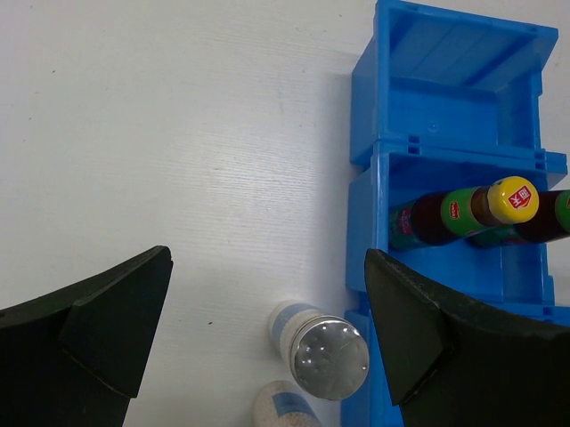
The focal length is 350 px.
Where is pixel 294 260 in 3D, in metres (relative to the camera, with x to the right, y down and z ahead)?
(0.018, 0.050, 0.404)

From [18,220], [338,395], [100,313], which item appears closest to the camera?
[100,313]

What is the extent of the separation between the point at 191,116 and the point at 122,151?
0.287 ft

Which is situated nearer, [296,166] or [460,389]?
[460,389]

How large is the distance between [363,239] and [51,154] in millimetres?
350

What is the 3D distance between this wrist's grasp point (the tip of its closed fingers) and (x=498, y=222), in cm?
19.7

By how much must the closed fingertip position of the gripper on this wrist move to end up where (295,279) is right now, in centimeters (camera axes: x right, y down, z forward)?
(2.5, 5.5, 25.2)

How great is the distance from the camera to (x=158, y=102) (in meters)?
0.408

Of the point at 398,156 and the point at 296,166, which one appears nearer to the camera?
the point at 398,156

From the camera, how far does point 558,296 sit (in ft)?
1.465

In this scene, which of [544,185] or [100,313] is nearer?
[100,313]

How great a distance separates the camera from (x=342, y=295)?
406mm

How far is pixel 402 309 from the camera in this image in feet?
0.336

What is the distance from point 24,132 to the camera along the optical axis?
0.381 metres

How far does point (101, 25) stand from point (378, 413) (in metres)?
0.503

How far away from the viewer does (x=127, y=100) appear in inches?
15.87

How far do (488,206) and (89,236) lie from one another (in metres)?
0.378

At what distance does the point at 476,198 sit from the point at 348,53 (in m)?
0.283

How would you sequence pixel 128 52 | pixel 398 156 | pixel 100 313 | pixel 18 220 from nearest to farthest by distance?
pixel 100 313
pixel 398 156
pixel 18 220
pixel 128 52

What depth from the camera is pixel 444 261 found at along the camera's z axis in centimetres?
42.8

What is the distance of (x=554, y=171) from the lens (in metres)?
0.343

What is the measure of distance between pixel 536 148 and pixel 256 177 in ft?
1.104

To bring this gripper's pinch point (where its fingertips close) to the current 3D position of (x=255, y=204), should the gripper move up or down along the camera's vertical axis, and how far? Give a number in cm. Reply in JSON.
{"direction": "up", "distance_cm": 3.1}

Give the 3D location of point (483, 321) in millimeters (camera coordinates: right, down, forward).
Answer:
(42, 21, 71)

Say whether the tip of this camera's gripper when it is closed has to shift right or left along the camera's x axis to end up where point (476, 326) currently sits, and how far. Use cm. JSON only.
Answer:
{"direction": "right", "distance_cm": 4.3}

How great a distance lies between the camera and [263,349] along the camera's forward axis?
1.262ft

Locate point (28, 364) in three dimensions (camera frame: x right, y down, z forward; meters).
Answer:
(-0.049, 0.029, 0.069)
